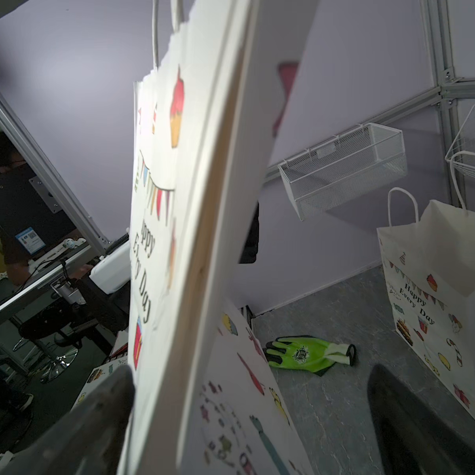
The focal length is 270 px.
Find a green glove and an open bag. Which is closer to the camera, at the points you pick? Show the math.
Green glove: at (308, 353), depth ≈ 66.1 cm
Open bag: at (470, 313), depth ≈ 34.3 cm
Compare the depths: 34.3 < 66.1
Closer: open bag
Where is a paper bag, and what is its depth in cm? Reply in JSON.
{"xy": [194, 246], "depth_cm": 6.6}
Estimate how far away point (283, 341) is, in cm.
72.3
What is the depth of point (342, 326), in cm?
70.0
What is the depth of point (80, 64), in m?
0.62
